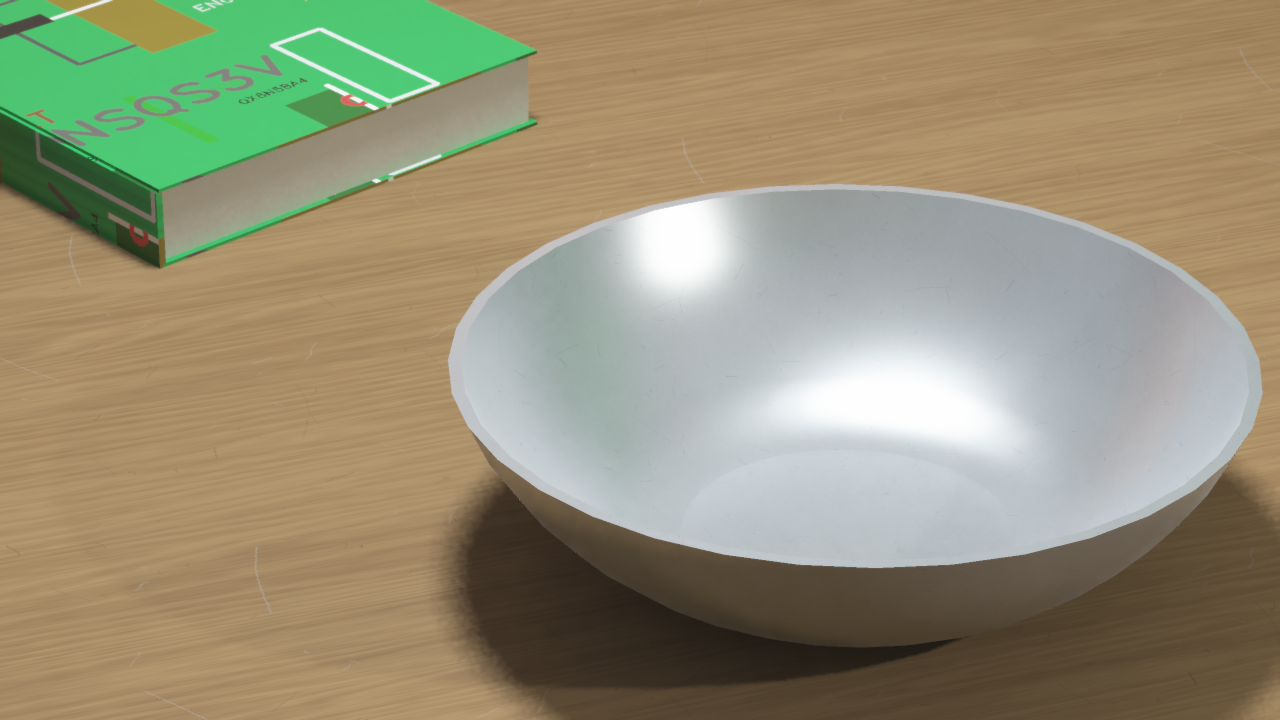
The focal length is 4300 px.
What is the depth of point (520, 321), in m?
1.006
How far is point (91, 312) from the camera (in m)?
1.096
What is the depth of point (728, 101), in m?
1.211
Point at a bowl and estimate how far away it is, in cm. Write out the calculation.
Location: (854, 406)
Endpoints: (455, 400), (1249, 431)
Size in pixels = sqrt((1249 - 455)**2 + (431 - 400)**2) = 795 px
Real size ~ 17.5 cm
Depth = focal length * real size / size in pixels = 4300 * 17.5 / 795 = 94.7 cm
